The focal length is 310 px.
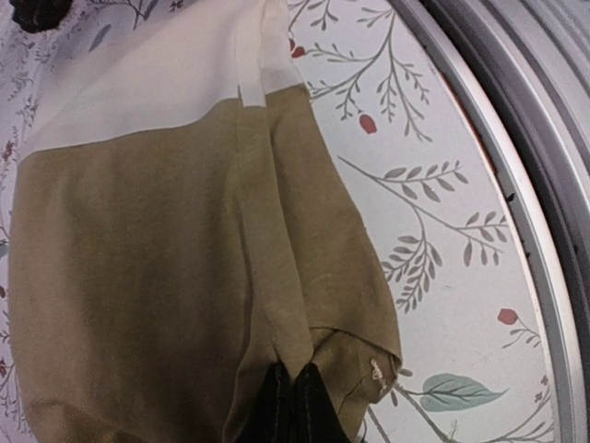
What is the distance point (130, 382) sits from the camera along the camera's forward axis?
0.099m

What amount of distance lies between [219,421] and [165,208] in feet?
0.272

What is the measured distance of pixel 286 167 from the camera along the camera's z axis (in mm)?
110

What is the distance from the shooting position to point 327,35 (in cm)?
12.2

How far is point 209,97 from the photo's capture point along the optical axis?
12.1 centimetres

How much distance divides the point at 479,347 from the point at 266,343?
0.244ft

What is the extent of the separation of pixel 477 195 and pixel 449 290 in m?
0.036

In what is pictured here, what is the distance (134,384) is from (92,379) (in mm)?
21

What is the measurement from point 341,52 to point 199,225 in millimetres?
91

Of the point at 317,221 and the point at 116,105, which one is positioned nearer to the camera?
the point at 317,221

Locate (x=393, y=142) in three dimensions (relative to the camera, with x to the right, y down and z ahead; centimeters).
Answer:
(3.7, -2.7, 10.8)

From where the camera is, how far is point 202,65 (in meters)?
0.126

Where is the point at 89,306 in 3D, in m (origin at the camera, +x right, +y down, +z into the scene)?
(-0.083, 0.037, 0.107)

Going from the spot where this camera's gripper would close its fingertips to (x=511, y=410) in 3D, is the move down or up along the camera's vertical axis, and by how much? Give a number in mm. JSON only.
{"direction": "down", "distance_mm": 20}

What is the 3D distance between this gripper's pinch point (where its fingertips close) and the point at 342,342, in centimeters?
2.0

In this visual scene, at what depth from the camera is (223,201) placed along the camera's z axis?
11.1 cm

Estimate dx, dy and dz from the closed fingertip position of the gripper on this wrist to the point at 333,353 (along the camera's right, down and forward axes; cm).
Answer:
(1.3, -0.7, 0.4)

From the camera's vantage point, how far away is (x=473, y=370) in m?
0.088

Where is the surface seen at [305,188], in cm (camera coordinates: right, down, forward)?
(0.5, -1.0, 10.8)

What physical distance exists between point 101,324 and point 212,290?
0.169 ft

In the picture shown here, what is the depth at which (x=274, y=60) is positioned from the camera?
0.122 metres

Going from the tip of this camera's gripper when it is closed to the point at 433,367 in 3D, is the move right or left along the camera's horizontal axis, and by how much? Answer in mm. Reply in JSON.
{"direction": "right", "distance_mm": 48}

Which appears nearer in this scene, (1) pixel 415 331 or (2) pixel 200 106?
(1) pixel 415 331

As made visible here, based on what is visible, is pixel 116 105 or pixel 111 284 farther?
pixel 116 105

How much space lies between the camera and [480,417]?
0.084m
